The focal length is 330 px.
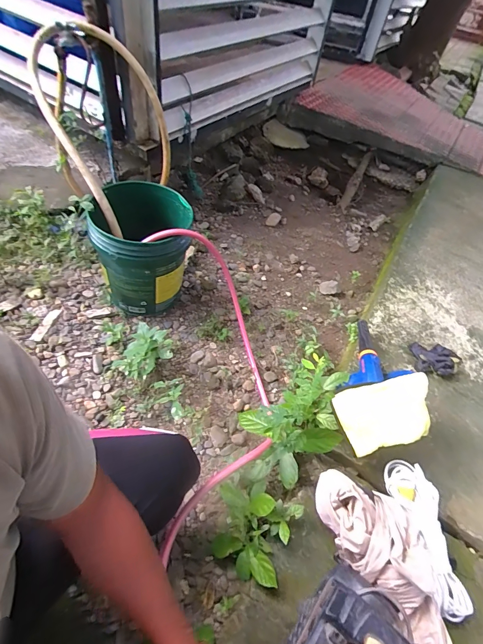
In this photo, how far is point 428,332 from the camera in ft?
3.739

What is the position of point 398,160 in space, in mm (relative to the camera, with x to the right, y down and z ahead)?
(1045, -1073, 2206)

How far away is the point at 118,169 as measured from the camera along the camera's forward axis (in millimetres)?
1466

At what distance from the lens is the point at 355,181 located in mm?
1957

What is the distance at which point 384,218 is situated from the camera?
1.768 meters

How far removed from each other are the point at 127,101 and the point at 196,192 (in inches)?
19.05

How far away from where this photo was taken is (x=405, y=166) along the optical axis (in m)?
2.225

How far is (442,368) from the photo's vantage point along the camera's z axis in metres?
1.025

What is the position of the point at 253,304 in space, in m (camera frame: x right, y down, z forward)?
(0.043, -0.062, 1.203)

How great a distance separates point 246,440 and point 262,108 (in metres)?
1.766

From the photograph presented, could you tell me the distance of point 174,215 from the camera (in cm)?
107.1

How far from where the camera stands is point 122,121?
126.9 cm

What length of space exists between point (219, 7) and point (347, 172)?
117.5 cm

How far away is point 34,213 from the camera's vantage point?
124.5 centimetres

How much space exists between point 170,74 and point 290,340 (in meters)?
1.135

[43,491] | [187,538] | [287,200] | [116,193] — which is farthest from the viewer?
[287,200]

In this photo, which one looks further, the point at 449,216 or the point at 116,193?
the point at 449,216

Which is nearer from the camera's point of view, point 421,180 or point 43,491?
point 43,491

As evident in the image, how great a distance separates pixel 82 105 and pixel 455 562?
1902 mm

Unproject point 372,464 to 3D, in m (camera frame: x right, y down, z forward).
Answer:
(0.332, 0.362, 0.845)

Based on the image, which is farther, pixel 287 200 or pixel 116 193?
pixel 287 200

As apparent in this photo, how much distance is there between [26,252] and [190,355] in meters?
0.787

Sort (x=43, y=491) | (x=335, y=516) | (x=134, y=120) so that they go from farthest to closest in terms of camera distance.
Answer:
(x=134, y=120)
(x=335, y=516)
(x=43, y=491)
